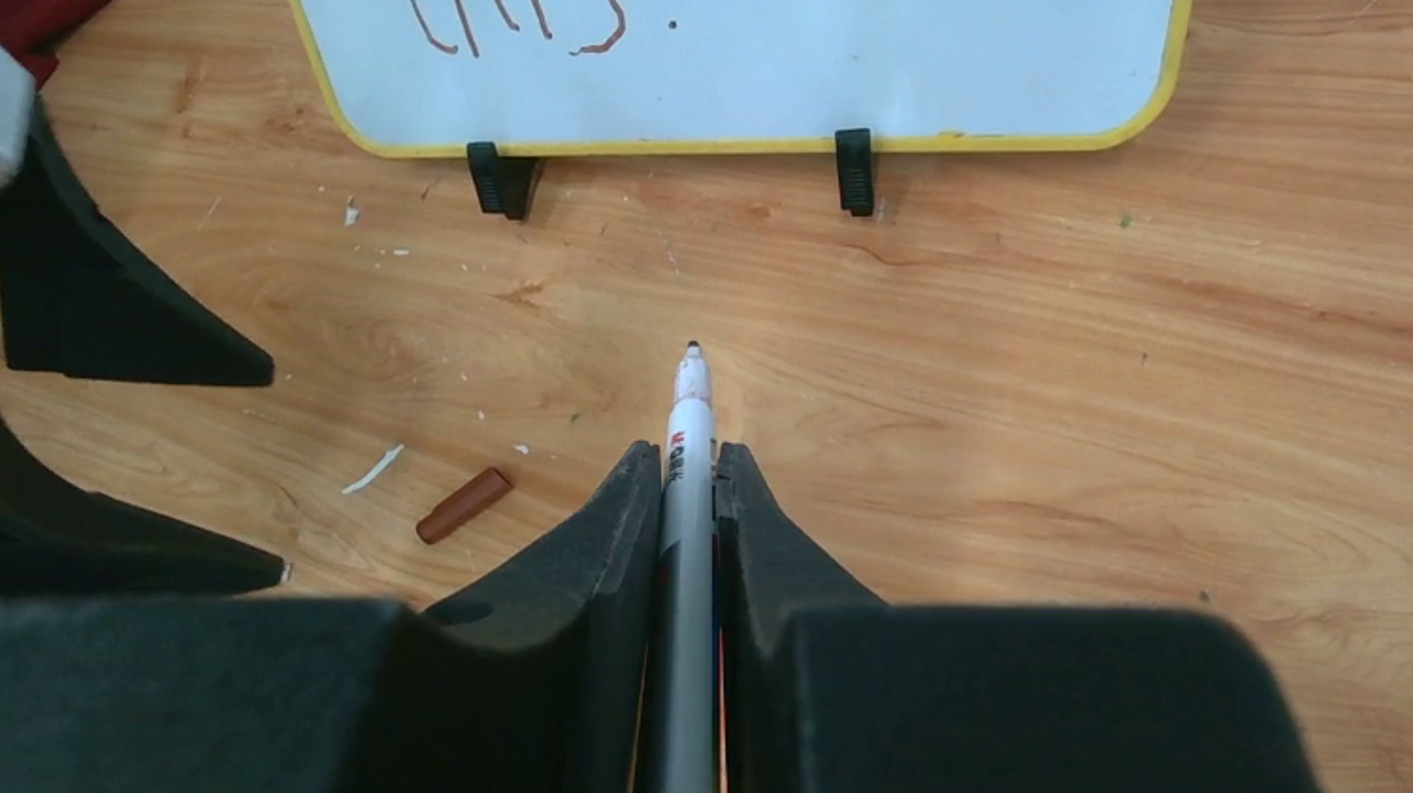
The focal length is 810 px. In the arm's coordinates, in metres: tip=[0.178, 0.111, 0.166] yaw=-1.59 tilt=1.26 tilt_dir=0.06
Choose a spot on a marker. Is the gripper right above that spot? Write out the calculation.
Marker: at (690, 767)
Spot straight below the gripper: (820, 568)
Gap right in the image ≈ 0.015 m (as if seen from straight overhead; perspective puts the point's pixel left of the landing spot)
Gap up in the image ≈ -0.046 m
Image right, in the arm's axes = (cos(yaw), sin(yaw)) = (cos(-1.59), sin(-1.59)) = (-0.019, -1.000)
Image up, in the arm's axes = (-sin(yaw), cos(yaw)) = (1.000, -0.019)
Move = gap right × image right + gap up × image up = 0.015 × (-0.019, -1.000) + (-0.046) × (1.000, -0.019) = (-0.046, -0.014) m
Goal = tip + move = (0.178, 0.111) + (-0.046, -0.014) = (0.132, 0.097) m
Length of the move = √((-0.046)² + (-0.014)²) = 0.048 m
Lined up (within 0.02 m)? 0.048 ≥ 0.02, so no
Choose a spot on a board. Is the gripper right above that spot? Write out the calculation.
Board: at (618, 31)
Spot straight below the gripper: (820, 568)
Gap right in the image ≈ -0.060 m
Gap up in the image ≈ 0.195 m
Image right, in the arm's axes = (cos(yaw), sin(yaw)) = (cos(-1.59), sin(-1.59)) = (-0.019, -1.000)
Image up, in the arm's axes = (-sin(yaw), cos(yaw)) = (1.000, -0.019)
Move = gap right × image right + gap up × image up = -0.060 × (-0.019, -1.000) + 0.195 × (1.000, -0.019) = (0.196, 0.056) m
Goal = tip + move = (0.178, 0.111) + (0.196, 0.056) = (0.374, 0.167) m
Length of the move = √(0.196² + 0.056²) = 0.204 m
Lined up (within 0.02 m)? 0.204 ≥ 0.02, so no
